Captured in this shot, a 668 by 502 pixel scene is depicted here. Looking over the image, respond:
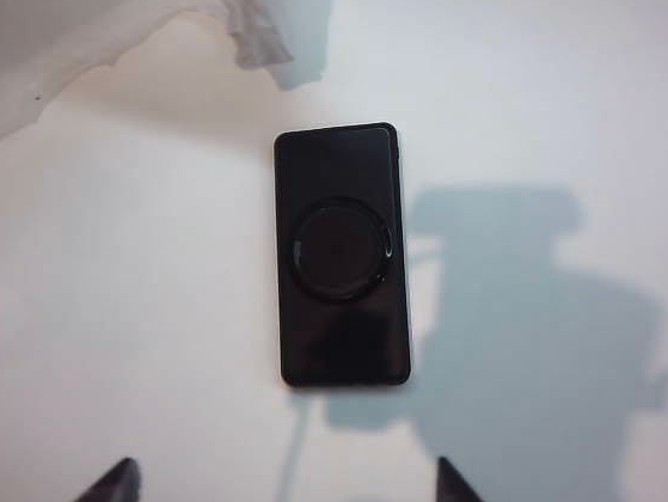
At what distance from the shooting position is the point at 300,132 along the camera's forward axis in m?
0.306

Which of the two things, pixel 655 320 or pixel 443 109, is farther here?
pixel 443 109

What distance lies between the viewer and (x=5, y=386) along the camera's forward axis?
1.104 feet

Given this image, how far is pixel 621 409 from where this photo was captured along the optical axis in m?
0.277

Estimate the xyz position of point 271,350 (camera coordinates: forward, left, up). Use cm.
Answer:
(31.1, 3.6, -5.7)

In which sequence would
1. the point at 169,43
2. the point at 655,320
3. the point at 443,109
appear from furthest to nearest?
the point at 169,43, the point at 443,109, the point at 655,320

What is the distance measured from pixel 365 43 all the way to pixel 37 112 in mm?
215

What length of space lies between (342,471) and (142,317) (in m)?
0.147

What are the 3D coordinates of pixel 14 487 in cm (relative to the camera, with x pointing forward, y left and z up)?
(32.8, 19.2, -14.2)

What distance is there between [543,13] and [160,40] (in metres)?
0.230

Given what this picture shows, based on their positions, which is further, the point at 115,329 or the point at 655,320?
the point at 115,329

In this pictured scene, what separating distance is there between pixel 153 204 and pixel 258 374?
4.79 inches

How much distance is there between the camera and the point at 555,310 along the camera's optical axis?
11.31 inches

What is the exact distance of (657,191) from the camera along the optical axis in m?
0.285

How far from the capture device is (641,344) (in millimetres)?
278

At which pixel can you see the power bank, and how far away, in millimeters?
(342,256), 289 millimeters

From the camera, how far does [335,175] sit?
298 mm

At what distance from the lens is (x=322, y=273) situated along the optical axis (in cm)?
29.0
